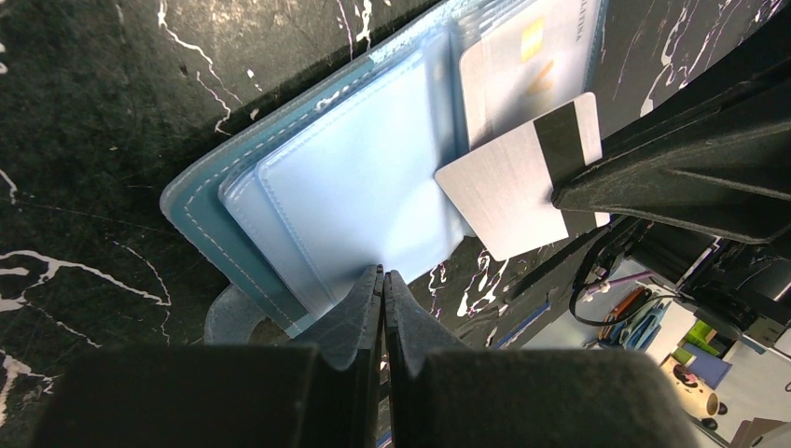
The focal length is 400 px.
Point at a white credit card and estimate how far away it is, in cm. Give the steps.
Pixel: (498, 182)
Edge pixels: (468, 222), (601, 155)
Apparent size = sqrt((601 - 468)^2 + (222 - 155)^2) = 149 px
True size: about 5.3 cm
Distance from the camera = focal length * true size / apparent size = 400 * 5.3 / 149 = 14.2 cm
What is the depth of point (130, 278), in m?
0.10
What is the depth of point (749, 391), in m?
2.37
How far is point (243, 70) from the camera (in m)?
0.08
